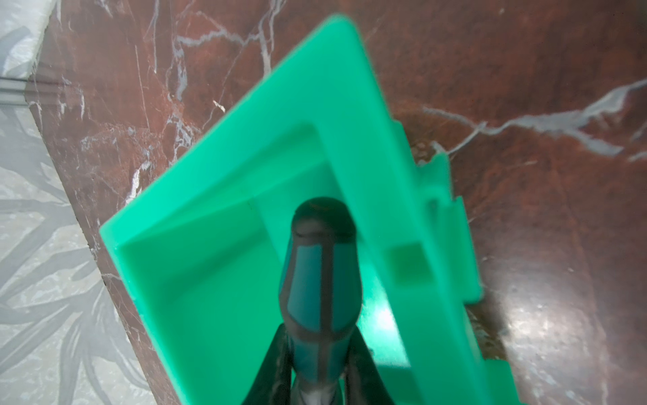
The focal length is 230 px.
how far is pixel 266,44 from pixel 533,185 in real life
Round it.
It's about 14 centimetres.
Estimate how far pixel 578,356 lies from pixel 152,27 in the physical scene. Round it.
29 centimetres or so.
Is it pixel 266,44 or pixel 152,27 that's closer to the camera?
Going with pixel 266,44.
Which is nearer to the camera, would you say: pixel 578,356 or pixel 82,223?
Pixel 578,356 is closer to the camera.
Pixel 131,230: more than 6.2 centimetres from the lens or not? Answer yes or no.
Yes.
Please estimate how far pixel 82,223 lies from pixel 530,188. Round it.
My estimate is 53 centimetres.
